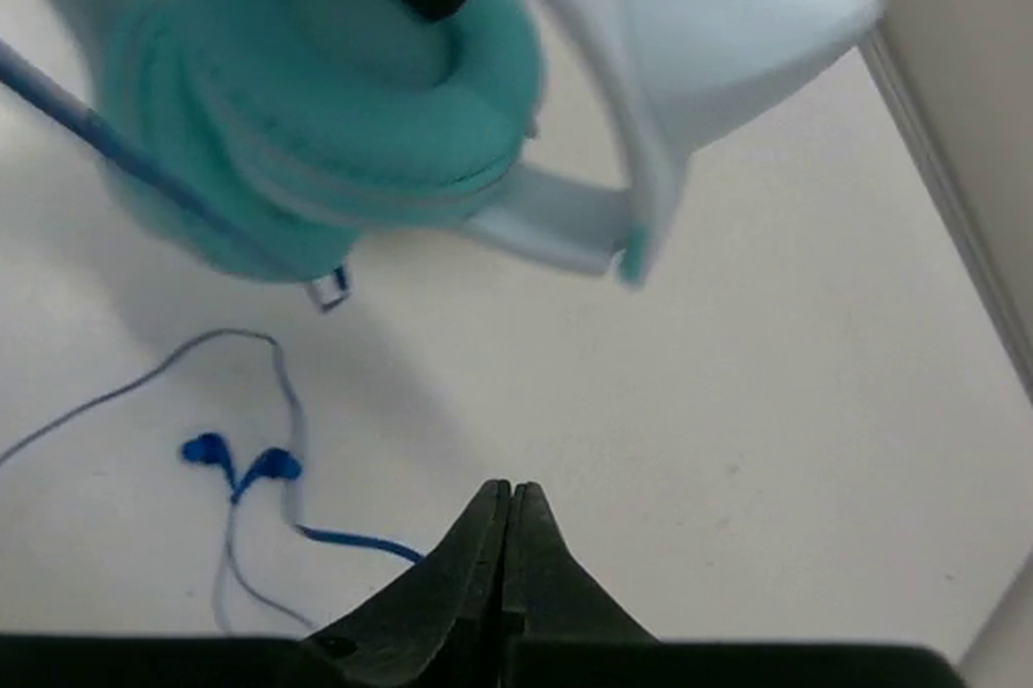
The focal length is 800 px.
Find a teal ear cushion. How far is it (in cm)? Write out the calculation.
Location: (323, 135)
Opposite edges: (183, 44), (535, 104)
Apparent size = sqrt((535 - 183)^2 + (104 - 44)^2) = 357 px
Actual size ≈ 7.7 cm
Depth = focal length * actual size / apparent size = 800 * 7.7 / 357 = 17.3 cm
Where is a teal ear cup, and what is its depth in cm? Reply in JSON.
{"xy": [276, 80], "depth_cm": 16.9}
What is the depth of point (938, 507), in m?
0.655
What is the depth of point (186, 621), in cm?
39.4
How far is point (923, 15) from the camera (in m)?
0.618
